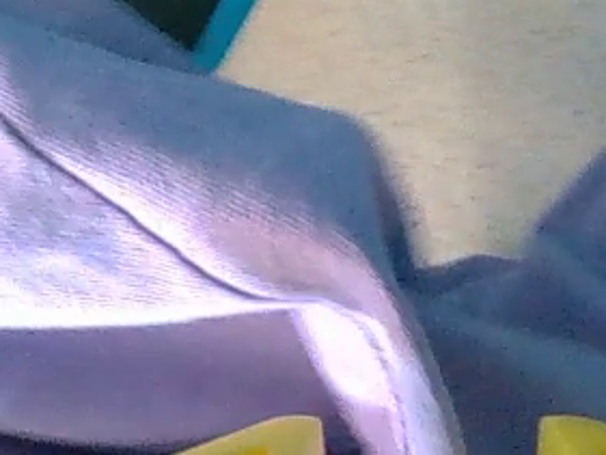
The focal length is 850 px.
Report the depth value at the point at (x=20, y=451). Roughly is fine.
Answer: approximately 16 centimetres
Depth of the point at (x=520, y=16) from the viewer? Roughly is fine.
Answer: approximately 46 centimetres
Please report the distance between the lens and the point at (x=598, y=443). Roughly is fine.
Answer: approximately 8 centimetres
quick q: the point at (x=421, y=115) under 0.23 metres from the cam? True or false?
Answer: false
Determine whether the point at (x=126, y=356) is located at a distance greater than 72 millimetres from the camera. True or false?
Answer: true
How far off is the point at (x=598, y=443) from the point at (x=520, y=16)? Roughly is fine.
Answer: approximately 41 centimetres
